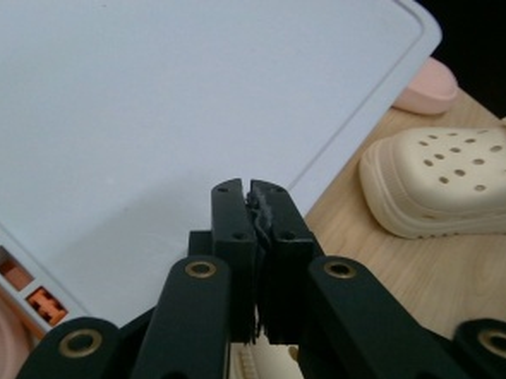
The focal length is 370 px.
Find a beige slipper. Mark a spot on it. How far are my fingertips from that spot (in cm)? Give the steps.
Where the fingertips would meet: at (242, 212), depth: about 11.2 cm
Beige slipper: at (455, 180), depth: about 31.5 cm
Ahead = object depth - fingertip depth = 31.5 - 11.2 = 20.3 cm
Right of the fingertips: about 20.0 cm
Down from the fingertips: about -2.3 cm
Distance = sqrt(ahead^2 + right^2 + down^2) = sqrt(20.3^2 + 20.0^2 + (-2.3)^2) = 28.6 cm
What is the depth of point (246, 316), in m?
0.080
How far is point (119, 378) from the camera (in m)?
0.057
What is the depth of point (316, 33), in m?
0.174
